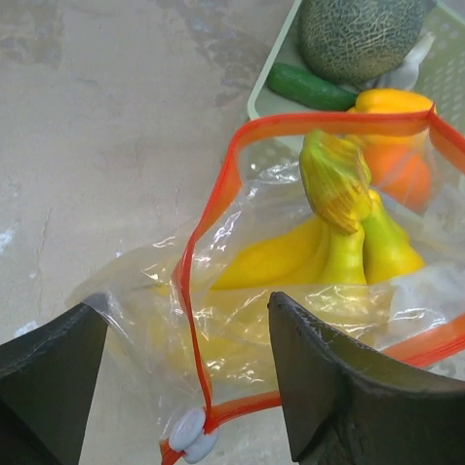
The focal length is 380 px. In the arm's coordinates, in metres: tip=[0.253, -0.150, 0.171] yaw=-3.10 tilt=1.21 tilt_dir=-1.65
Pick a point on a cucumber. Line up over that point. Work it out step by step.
Cucumber: at (289, 82)
Where the gripper would land: (129, 337)
Error right in the picture ≈ 0.137 m
Error up in the picture ≈ 0.253 m
Picture right, in the arm's axes = (cos(yaw), sin(yaw)) = (cos(-3.10), sin(-3.10)) = (-0.999, -0.042)
Picture up, in the arm's axes = (-sin(yaw), cos(yaw)) = (0.042, -0.999)
Move = error right × picture right + error up × picture up = 0.137 × (-0.999, -0.042) + 0.253 × (0.042, -0.999) = (-0.126, -0.259) m
New position = tip + move = (0.253, -0.150) + (-0.126, -0.259) = (0.127, -0.409) m
Distance to move = √((-0.126)² + (-0.259)²) = 0.288 m
Lined up before moving (within 0.02 m)? 0.288 ≥ 0.02, so no
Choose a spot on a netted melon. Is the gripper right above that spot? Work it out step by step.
Netted melon: at (354, 41)
Where the gripper would land: (129, 337)
Error right in the picture ≈ 0.173 m
Error up in the picture ≈ 0.263 m
Picture right, in the arm's axes = (cos(yaw), sin(yaw)) = (cos(-3.10), sin(-3.10)) = (-0.999, -0.042)
Picture up, in the arm's axes = (-sin(yaw), cos(yaw)) = (0.042, -0.999)
Move = error right × picture right + error up × picture up = 0.173 × (-0.999, -0.042) + 0.263 × (0.042, -0.999) = (-0.162, -0.270) m
New position = tip + move = (0.253, -0.150) + (-0.162, -0.270) = (0.091, -0.420) m
Distance to move = √((-0.162)² + (-0.270)²) = 0.315 m
Lined up (within 0.02 m)? 0.315 ≥ 0.02, so no
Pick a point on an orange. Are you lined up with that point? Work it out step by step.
Orange: at (400, 170)
Where the gripper would land: (129, 337)
Error right in the picture ≈ 0.101 m
Error up in the picture ≈ 0.067 m
Picture right, in the arm's axes = (cos(yaw), sin(yaw)) = (cos(-3.10), sin(-3.10)) = (-0.999, -0.042)
Picture up, in the arm's axes = (-sin(yaw), cos(yaw)) = (0.042, -0.999)
Move = error right × picture right + error up × picture up = 0.101 × (-0.999, -0.042) + 0.067 × (0.042, -0.999) = (-0.098, -0.071) m
New position = tip + move = (0.253, -0.150) + (-0.098, -0.071) = (0.155, -0.221) m
Distance to move = √((-0.098)² + (-0.071)²) = 0.121 m
Lined up (within 0.02 m)? 0.121 ≥ 0.02, so no
